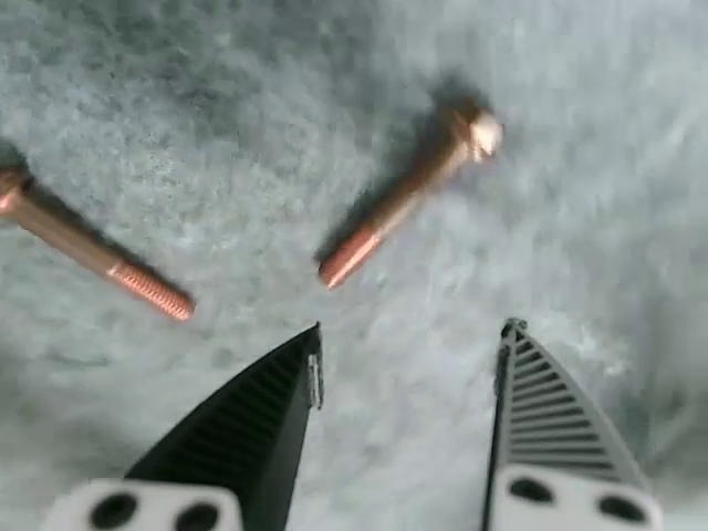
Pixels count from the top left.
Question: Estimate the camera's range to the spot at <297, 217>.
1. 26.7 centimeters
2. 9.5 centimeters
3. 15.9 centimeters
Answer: 3

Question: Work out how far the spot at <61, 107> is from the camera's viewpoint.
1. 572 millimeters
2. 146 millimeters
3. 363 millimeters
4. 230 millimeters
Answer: 2

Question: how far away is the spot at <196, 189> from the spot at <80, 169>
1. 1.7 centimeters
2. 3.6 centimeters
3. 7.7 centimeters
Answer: 2

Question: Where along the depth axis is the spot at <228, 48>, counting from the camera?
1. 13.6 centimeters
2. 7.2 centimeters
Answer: 1

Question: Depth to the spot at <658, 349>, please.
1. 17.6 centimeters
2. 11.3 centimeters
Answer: 1

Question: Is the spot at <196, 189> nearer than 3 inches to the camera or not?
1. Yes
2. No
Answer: 2

